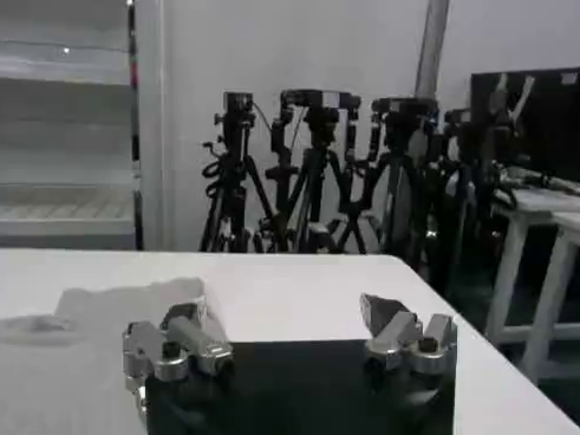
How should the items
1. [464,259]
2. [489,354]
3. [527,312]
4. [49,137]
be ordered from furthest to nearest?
[527,312] → [464,259] → [49,137] → [489,354]

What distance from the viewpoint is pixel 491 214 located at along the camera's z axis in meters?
1.233

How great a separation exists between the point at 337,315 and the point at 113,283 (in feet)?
0.988

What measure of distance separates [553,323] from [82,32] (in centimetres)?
166.7

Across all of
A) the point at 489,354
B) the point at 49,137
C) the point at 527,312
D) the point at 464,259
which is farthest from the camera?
the point at 527,312

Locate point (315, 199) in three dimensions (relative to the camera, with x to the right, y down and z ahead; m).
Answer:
(0.082, -0.058, 1.259)

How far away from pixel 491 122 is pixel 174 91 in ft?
3.560

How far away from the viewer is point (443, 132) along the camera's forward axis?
1.353 m

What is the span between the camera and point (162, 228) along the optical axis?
4.831 feet

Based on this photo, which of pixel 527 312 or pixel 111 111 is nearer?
pixel 111 111

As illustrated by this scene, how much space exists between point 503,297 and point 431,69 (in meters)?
0.969

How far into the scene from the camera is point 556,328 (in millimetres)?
1479

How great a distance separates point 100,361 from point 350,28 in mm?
1555

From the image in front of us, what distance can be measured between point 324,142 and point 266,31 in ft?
1.972

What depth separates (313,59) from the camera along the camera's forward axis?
1567 mm

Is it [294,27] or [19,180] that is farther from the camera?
[294,27]

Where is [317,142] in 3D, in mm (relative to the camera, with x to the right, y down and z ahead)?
(82, -228, 1204)

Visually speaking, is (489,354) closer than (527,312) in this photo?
Yes

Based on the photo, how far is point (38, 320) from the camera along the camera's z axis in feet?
1.358

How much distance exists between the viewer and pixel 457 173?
53.77 inches

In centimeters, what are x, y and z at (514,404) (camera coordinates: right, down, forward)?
(20.0, 16.7, 34.9)

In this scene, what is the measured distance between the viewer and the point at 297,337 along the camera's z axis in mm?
430

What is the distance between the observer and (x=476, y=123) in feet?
4.163
